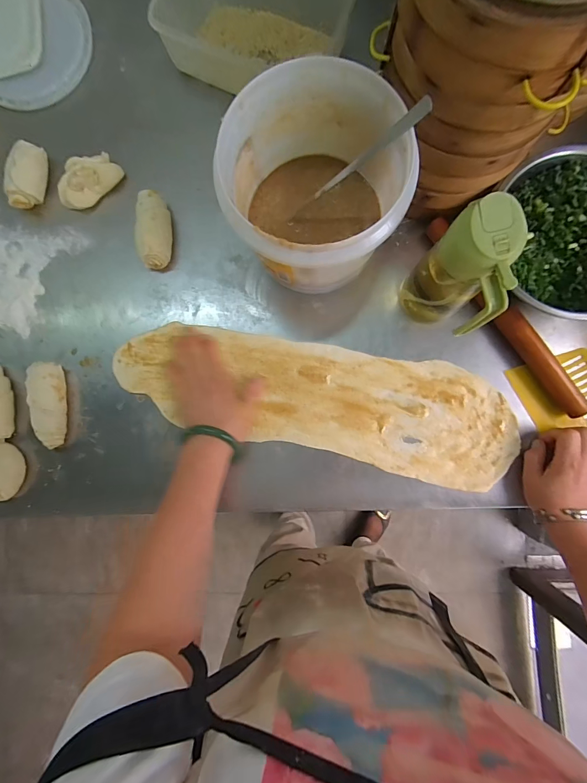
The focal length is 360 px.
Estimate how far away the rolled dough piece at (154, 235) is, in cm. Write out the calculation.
Edge pixels: (153, 191), (153, 270)
Physical size ≈ 10.6 cm
Size in the image = 270 - 191 = 79 px
Distance from the camera = focal length * physical size / size in the image = 360 * 10.6 / 79 = 48.3 cm
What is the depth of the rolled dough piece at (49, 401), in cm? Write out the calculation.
Edge pixels: (45, 362), (48, 449)
Physical size ≈ 11.5 cm
Size in the image = sqrt((48 - 45)^2 + (449 - 362)^2) = 87 px
Distance from the camera = focal length * physical size / size in the image = 360 * 11.5 / 87 = 47.6 cm
